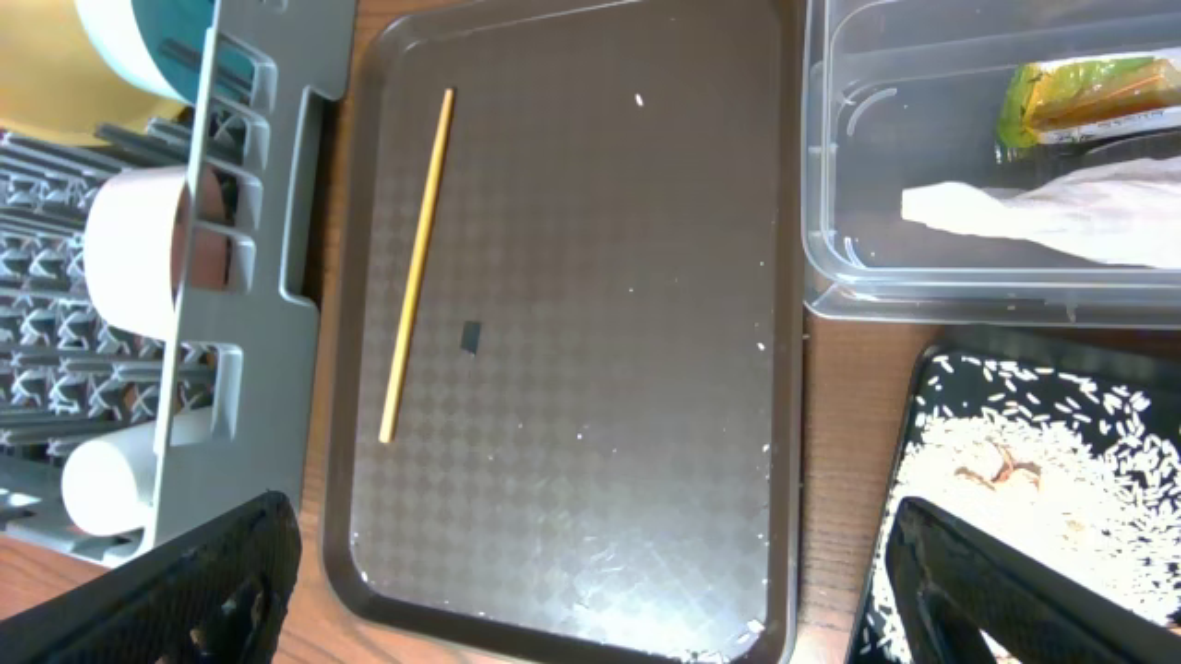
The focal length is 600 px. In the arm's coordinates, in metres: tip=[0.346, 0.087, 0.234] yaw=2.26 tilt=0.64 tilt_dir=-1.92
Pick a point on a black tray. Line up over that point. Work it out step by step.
Black tray: at (1113, 367)
Where the gripper would land: (747, 446)
Error right in the picture ≈ 0.160 m
Error up in the picture ≈ 0.039 m
Picture right, in the arm's axes = (cos(yaw), sin(yaw)) = (cos(2.26), sin(2.26)) = (-0.636, 0.772)
Picture up, in the arm's axes = (-sin(yaw), cos(yaw)) = (-0.772, -0.636)
Move = error right × picture right + error up × picture up = 0.160 × (-0.636, 0.772) + 0.039 × (-0.772, -0.636) = (-0.132, 0.099) m
Goal = tip + move = (0.346, 0.087) + (-0.132, 0.099) = (0.214, 0.186) m
Distance to move = √((-0.132)² + 0.099²) = 0.165 m
Lined up before moving (within 0.02 m)? 0.165 ≥ 0.02, so no
